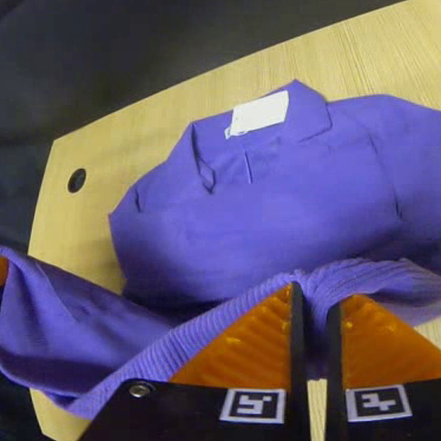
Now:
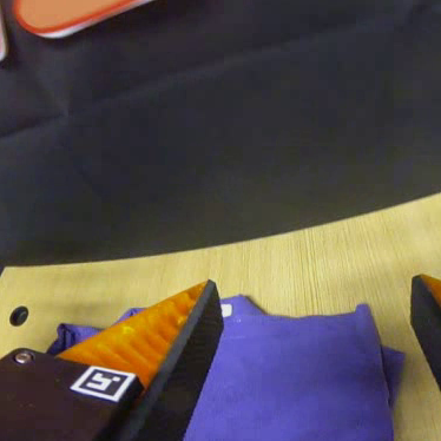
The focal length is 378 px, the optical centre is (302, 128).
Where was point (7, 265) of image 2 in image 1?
[56, 137]
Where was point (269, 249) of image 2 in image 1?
[313, 44]
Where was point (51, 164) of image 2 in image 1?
out of view
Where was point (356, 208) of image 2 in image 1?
[387, 1]
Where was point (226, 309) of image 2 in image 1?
[287, 96]
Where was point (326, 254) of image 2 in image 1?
[365, 43]
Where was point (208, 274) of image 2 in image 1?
[258, 77]
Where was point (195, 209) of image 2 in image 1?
[247, 10]
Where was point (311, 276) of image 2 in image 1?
[356, 61]
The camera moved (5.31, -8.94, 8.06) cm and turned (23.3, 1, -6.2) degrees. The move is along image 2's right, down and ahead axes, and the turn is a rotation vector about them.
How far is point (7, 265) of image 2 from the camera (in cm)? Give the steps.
Same point in image 1: (56, 137)
Lens distortion: too large to triangulate
Estimated depth ≈ 50.4 cm
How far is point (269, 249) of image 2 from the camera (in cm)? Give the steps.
Same point in image 1: (313, 44)
Lens distortion: too large to triangulate
Estimated depth ≈ 47.9 cm
